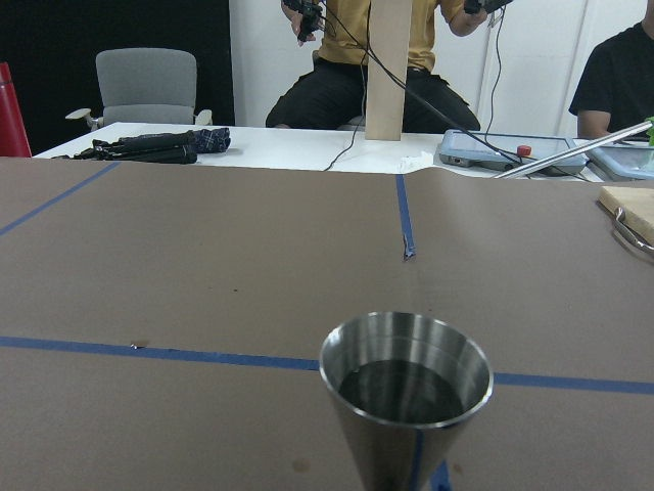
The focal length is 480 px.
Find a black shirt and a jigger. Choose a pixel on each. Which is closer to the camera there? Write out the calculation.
Black shirt: at (616, 84), depth ≈ 149.6 cm
Jigger: at (407, 378), depth ≈ 15.4 cm
Compare the depths: 15.4 < 149.6
Closer to the camera: jigger
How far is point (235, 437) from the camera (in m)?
0.255
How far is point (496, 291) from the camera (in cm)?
38.9
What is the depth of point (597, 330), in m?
0.343
